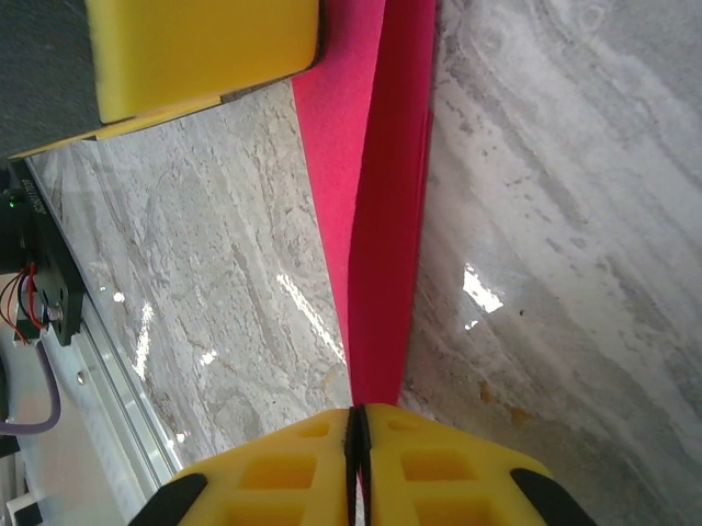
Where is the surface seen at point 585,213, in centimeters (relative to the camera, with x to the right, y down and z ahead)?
(3.9, -0.8, 7.2)

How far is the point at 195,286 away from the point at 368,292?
0.102 m

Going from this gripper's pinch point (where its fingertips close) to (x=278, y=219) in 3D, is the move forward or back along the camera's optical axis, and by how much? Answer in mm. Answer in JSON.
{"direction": "forward", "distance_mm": 36}

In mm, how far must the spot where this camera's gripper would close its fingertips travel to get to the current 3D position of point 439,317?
30

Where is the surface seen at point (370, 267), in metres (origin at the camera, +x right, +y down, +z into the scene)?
(0.004, 0.001, 0.095)

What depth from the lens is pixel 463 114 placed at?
0.275ft

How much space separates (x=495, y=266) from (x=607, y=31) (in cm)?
4.3

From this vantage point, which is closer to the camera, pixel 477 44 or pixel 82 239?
pixel 477 44

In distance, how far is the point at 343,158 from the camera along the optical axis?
100mm

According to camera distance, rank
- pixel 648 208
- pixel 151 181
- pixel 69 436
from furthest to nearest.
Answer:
pixel 69 436 > pixel 151 181 > pixel 648 208

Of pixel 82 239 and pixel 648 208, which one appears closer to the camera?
pixel 648 208

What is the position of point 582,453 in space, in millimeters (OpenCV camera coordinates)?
(42, 35, 78)

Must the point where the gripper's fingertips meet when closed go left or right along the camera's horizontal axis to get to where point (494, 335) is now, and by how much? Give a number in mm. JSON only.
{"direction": "right", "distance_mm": 28}

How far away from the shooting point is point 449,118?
8.6 centimetres

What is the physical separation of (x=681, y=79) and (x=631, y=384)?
4.8 cm

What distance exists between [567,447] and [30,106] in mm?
107

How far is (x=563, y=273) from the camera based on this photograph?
2.97 inches

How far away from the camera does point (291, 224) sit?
125 millimetres

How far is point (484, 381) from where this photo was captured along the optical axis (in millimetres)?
89

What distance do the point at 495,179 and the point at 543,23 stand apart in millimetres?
27

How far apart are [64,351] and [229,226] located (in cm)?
29.1

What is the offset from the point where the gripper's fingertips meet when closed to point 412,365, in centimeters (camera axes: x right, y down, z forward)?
(1.3, -1.1, 0.9)

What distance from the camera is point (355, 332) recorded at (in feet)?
0.318

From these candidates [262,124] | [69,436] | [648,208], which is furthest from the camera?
[69,436]

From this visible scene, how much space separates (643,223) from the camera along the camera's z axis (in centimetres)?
6.6

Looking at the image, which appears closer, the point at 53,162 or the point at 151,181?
the point at 151,181

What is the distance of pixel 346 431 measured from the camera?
0.077 m
